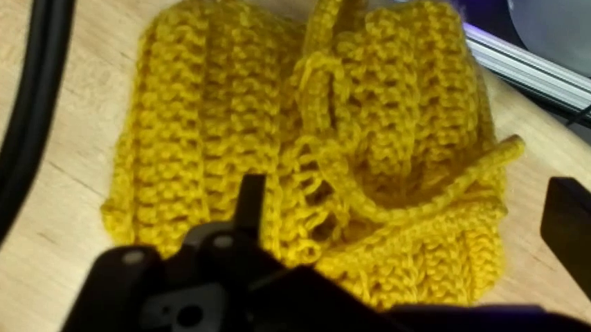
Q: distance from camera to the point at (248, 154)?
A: About 182 mm.
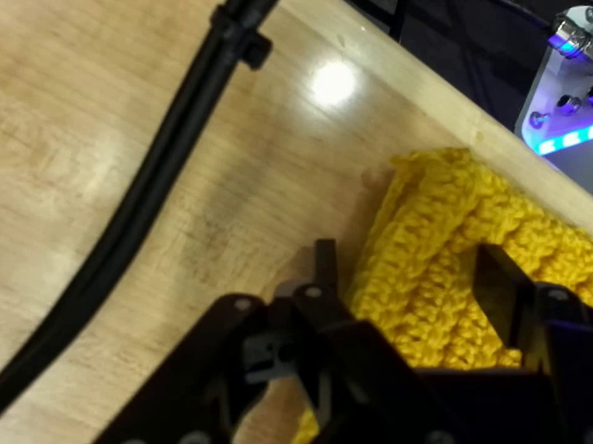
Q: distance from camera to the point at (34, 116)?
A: About 147 mm.
